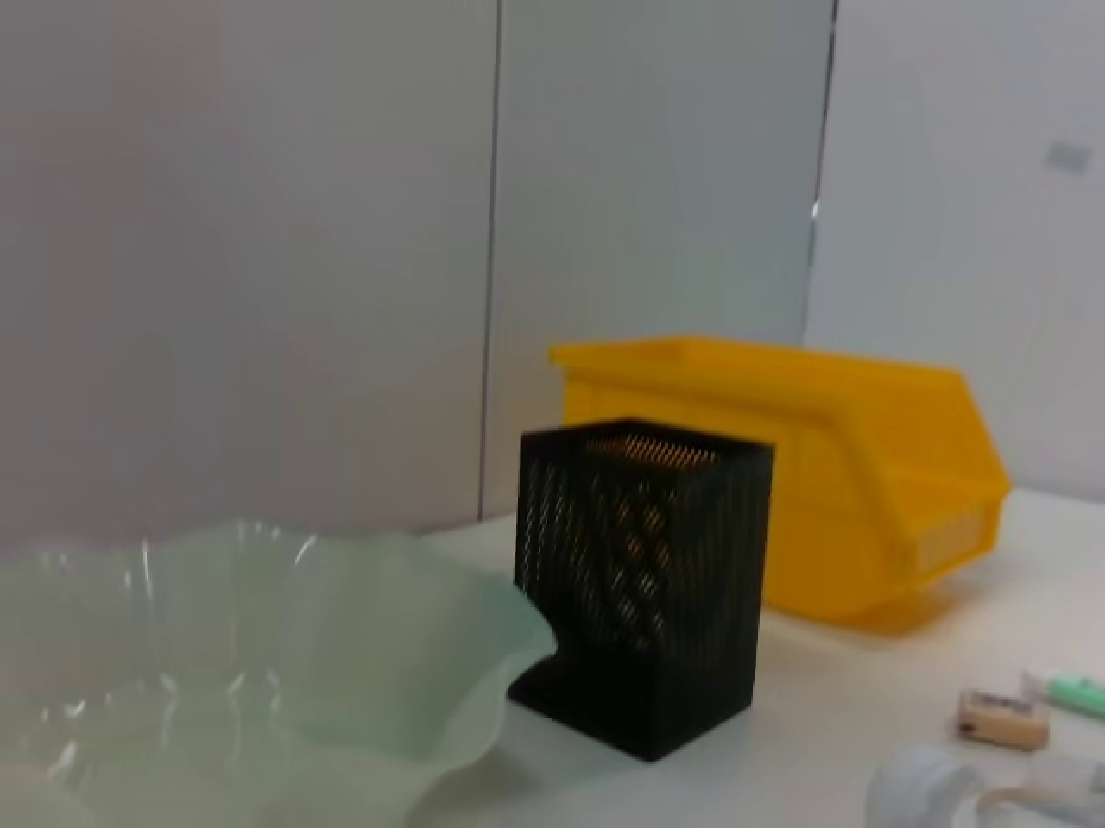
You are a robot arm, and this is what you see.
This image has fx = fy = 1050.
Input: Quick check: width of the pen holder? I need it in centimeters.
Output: 9.7
